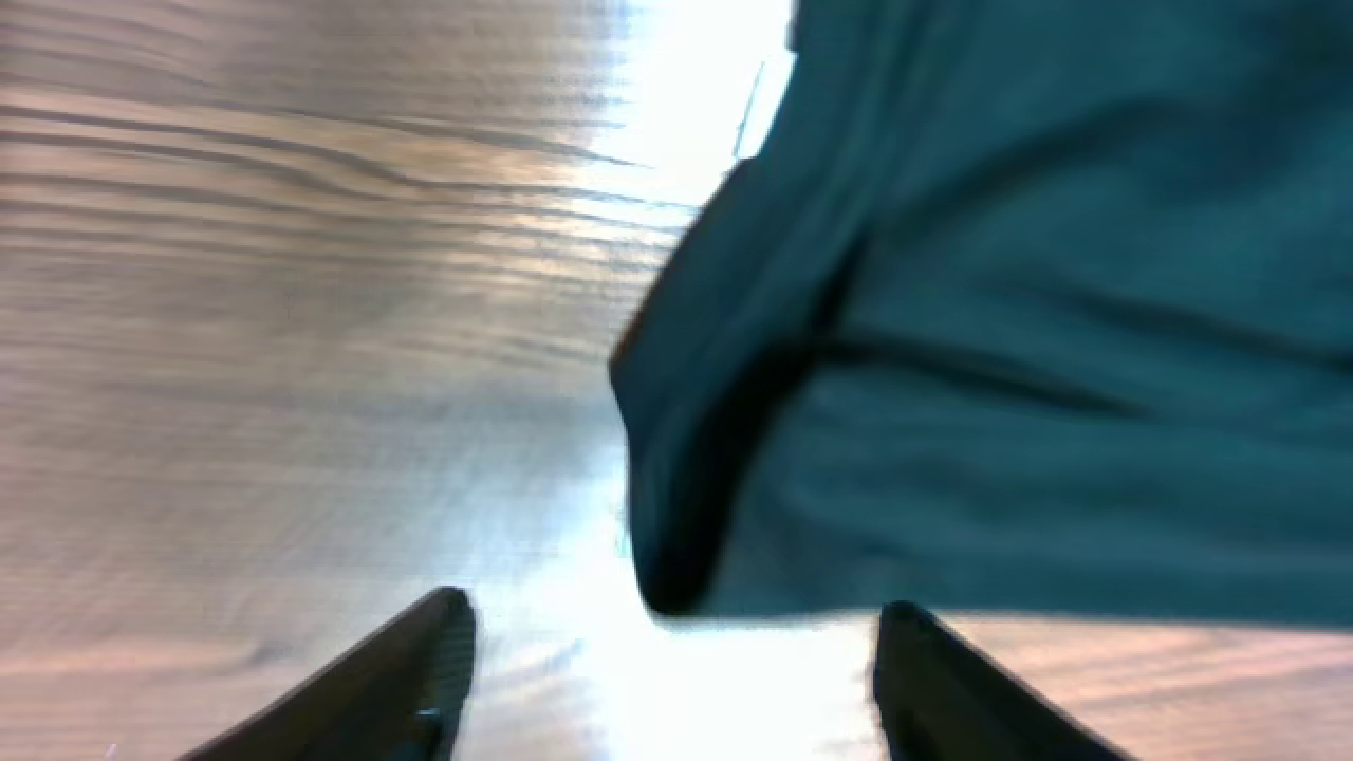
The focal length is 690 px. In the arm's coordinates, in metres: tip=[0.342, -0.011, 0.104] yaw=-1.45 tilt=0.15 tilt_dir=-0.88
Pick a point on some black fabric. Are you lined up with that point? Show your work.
Black fabric: pixel (984, 366)
Spot straight below the gripper: (626, 357)
Offset right in the image ~ 0.112 m
Offset up in the image ~ -0.008 m
Image right, in the arm's axes = (cos(yaw), sin(yaw)) = (cos(-1.45), sin(-1.45)) = (0.121, -0.993)
Image up, in the arm's axes = (-sin(yaw), cos(yaw)) = (0.993, 0.121)
Move = offset right * image right + offset up * image up = 0.112 * (0.121, -0.993) + (-0.008) * (0.993, 0.121) = (0.006, -0.112) m
Goal = tip + move = (0.342, -0.011) + (0.006, -0.112) = (0.348, -0.123) m
Distance to move = sqrt(0.006**2 + (-0.112)**2) = 0.112 m
Lined up (within 0.02 m)? 0.112 >= 0.02, so no
